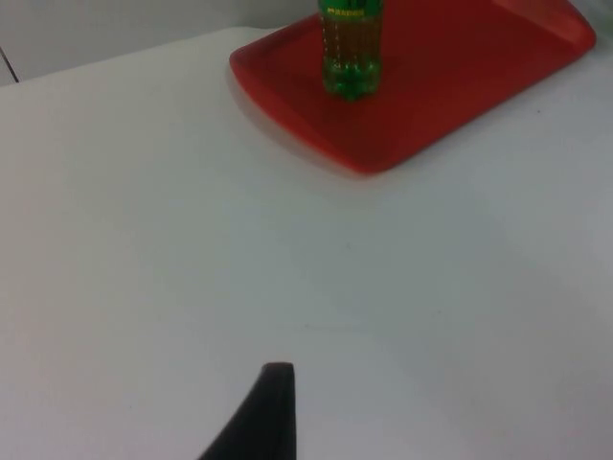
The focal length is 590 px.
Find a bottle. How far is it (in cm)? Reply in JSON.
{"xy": [351, 23], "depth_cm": 56.3}
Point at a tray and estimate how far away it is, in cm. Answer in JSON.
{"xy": [458, 57], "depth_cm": 67.3}
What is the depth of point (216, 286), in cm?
48.7
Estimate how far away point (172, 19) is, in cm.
71.2
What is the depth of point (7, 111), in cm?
66.1
